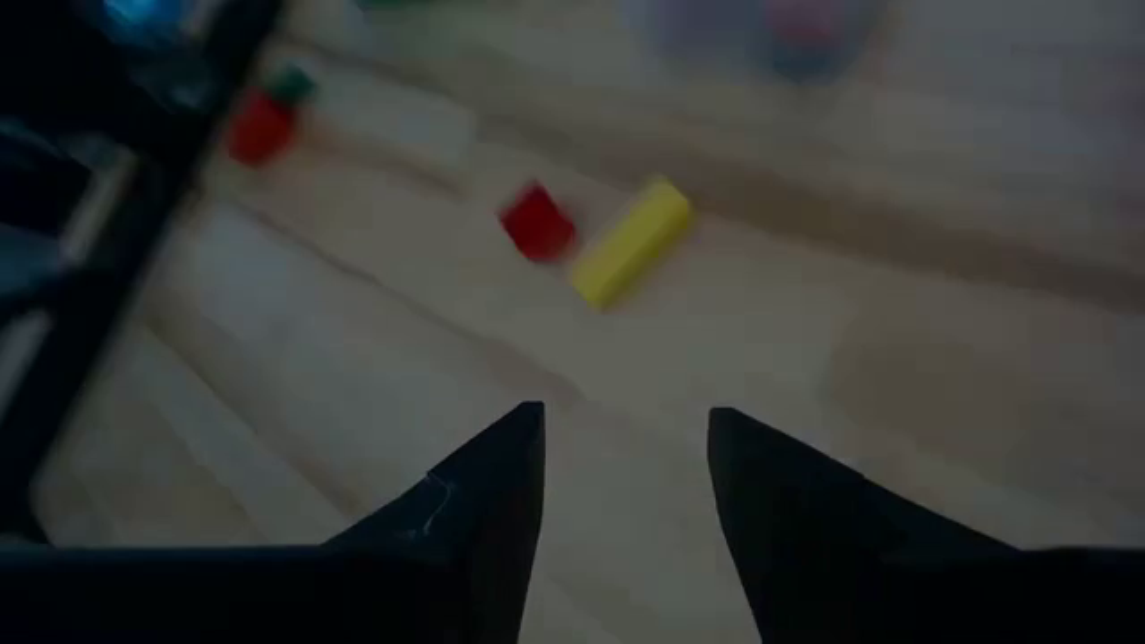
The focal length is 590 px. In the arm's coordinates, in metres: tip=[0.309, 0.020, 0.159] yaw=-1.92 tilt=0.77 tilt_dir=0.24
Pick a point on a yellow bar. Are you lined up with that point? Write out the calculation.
Yellow bar: pixel (630, 242)
Going straight down, the gripper lands at: (790, 457)
Error right in the image ≈ -0.068 m
Error up in the image ≈ 0.109 m
Image right, in the arm's axes = (cos(yaw), sin(yaw)) = (cos(-1.92), sin(-1.92)) = (-0.342, -0.940)
Image up, in the arm's axes = (-sin(yaw), cos(yaw)) = (0.940, -0.342)
Move = error right × image right + error up × image up = -0.068 × (-0.342, -0.940) + 0.109 × (0.940, -0.342) = (0.126, 0.027) m
Goal = tip + move = (0.309, 0.020) + (0.126, 0.027) = (0.435, 0.047) m
Length of the move = √(0.126² + 0.027²) = 0.129 m
Lined up (within 0.02 m)? 0.129 ≥ 0.02, so no
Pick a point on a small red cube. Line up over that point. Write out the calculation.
Small red cube: pixel (534, 220)
Going straight down, the gripper lands at: (790, 457)
Error right in the image ≈ -0.121 m
Error up in the image ≈ 0.128 m
Image right, in the arm's axes = (cos(yaw), sin(yaw)) = (cos(-1.92), sin(-1.92)) = (-0.342, -0.940)
Image up, in the arm's axes = (-sin(yaw), cos(yaw)) = (0.940, -0.342)
Move = error right × image right + error up × image up = -0.121 × (-0.342, -0.940) + 0.128 × (0.940, -0.342) = (0.162, 0.070) m
Goal = tip + move = (0.309, 0.020) + (0.162, 0.070) = (0.471, 0.090) m
Length of the move = √(0.162² + 0.070²) = 0.176 m
Lined up to begin with (within 0.02 m)? 0.176 ≥ 0.02, so no
